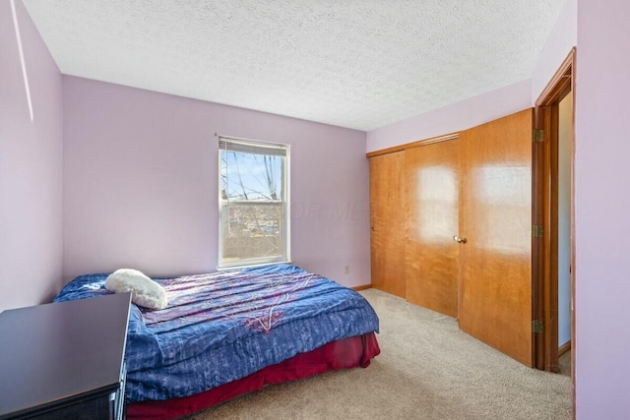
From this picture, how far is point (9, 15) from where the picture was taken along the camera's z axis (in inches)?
55.5

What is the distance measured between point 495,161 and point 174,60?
2747mm

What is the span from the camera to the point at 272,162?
3.48 metres

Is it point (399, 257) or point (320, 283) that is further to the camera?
point (399, 257)

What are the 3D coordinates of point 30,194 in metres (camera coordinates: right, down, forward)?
(-1.74, -0.10, 1.70)

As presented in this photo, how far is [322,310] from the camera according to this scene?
202 cm

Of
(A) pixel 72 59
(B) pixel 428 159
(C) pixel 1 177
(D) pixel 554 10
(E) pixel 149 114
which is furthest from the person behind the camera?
(B) pixel 428 159

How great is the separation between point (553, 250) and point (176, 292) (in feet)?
9.80

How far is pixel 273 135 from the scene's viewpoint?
134 inches

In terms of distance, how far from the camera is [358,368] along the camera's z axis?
2123mm

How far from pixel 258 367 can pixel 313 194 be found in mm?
2343

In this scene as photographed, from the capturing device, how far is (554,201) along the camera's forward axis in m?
2.11

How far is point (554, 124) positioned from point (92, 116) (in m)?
3.83

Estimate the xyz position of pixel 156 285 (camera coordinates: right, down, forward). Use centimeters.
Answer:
(-118, 56, 208)

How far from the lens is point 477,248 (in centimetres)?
258

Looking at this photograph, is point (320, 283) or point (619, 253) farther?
point (320, 283)

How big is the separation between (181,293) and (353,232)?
2.48 meters

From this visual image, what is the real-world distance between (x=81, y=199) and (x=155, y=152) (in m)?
0.73

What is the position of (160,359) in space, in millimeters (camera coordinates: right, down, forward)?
(-819, 796, 1486)

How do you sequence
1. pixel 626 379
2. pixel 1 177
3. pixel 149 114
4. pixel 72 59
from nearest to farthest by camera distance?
pixel 626 379 < pixel 1 177 < pixel 72 59 < pixel 149 114

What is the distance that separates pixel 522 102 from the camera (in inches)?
97.0

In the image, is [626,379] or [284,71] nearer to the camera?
[626,379]

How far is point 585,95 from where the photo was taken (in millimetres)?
1248
